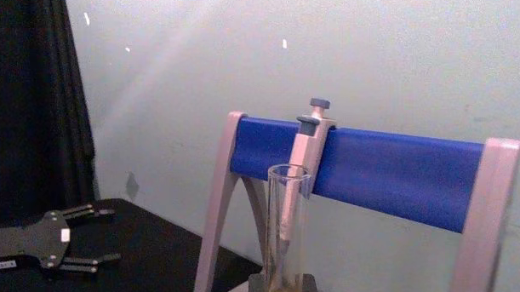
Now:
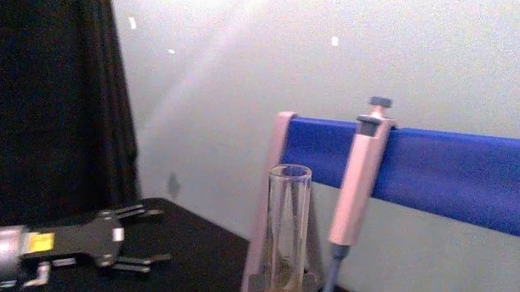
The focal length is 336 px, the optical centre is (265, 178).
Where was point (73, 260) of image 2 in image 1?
[13, 263]
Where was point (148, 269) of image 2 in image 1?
[96, 269]
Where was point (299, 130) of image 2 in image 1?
[248, 130]
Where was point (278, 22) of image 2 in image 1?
[232, 23]
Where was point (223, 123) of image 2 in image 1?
[180, 123]
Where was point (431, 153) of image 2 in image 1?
[364, 152]
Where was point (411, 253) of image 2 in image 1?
[357, 247]
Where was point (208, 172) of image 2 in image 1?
[166, 172]
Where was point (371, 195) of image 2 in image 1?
[311, 192]
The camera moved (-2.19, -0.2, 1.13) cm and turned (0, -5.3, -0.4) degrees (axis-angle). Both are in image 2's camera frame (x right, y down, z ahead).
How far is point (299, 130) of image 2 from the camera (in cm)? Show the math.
In image 1: (248, 130)
Lens distortion: small
With the camera's turn undone = (248, 130) rotated by (0, 5.3, 0.4) degrees = (279, 130)
Shift in x = 279 − 299 = -20 px
Pixels from centre = 279 − 265 = 14 px
Depth = (focal length × move right − pixels from centre × move ahead) ÷ shift = (336 × (-2.19) − 14 × 1.13) ÷ (-20) = (-735.84 − 15.82) ÷ (-20) = -751.66 ÷ (-20) = 37.6 cm
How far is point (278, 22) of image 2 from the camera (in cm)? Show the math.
In image 1: (232, 23)
Lens distortion: small
With the camera's turn undone = (232, 23) rotated by (0, 5.3, 0.4) degrees = (264, 24)
Shift in x = 264 − 278 = -14 px
Pixels from centre = 264 − 265 = -1 px
Depth = (focal length × move right − pixels from centre × move ahead) ÷ shift = (336 × (-2.19) − (-1) × 1.13) ÷ (-14) = (-735.84 − (-1.13)) ÷ (-14) = -734.71 ÷ (-14) = 52.5 cm
